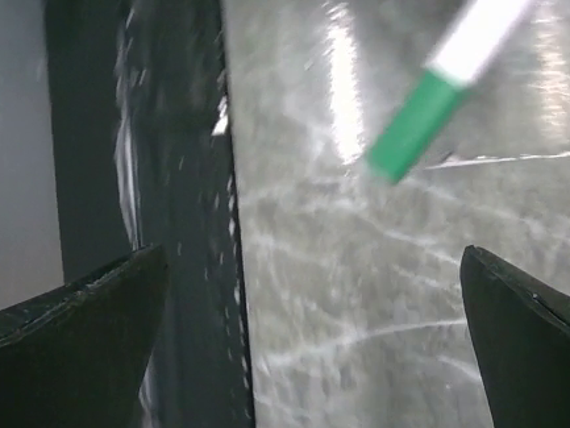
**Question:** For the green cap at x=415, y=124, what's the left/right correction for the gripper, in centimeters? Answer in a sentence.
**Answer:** The left-right offset of the green cap at x=415, y=124 with respect to the end effector is 2.6 cm to the right.

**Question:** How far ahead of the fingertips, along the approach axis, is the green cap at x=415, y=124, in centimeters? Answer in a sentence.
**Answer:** Only counting the approach direction, the green cap at x=415, y=124 is forward of the fingertip plane by 1.4 cm.

